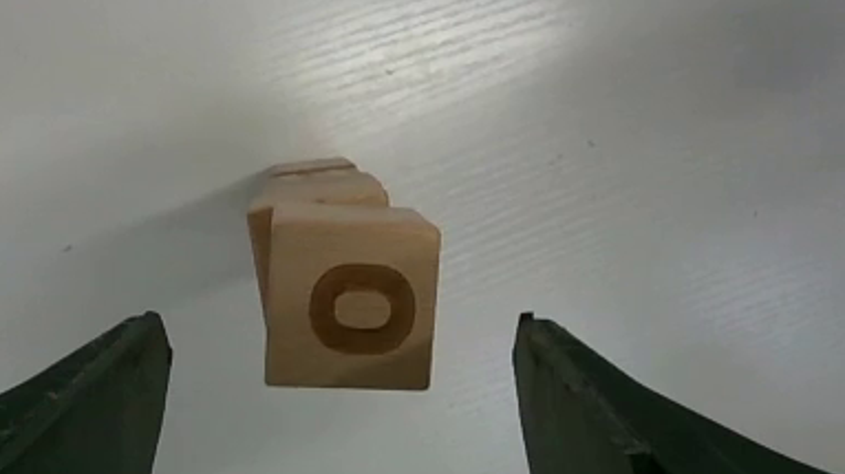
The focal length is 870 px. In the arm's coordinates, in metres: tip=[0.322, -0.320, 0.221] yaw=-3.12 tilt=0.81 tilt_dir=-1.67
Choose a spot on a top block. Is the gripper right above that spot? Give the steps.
Top block: at (354, 298)
Going straight down, the gripper lands at: (336, 332)
Gap right in the picture ≈ 0.003 m
Gap up in the picture ≈ 0.006 m
Picture right, in the arm's axes = (cos(yaw), sin(yaw)) = (cos(-3.12), sin(-3.12)) = (-1.000, -0.022)
Picture up, in the arm's axes = (-sin(yaw), cos(yaw)) = (0.022, -1.000)
Move = gap right × picture right + gap up × picture up = 0.003 × (-1.000, -0.022) + 0.006 × (0.022, -1.000) = (-0.003, -0.006) m
Target = tip + move = (0.322, -0.320) + (-0.003, -0.006) = (0.319, -0.326) m
Distance to move = √((-0.003)² + (-0.006)²) = 0.007 m
Lined up (within 0.02 m)? 0.007 < 0.02, so yes
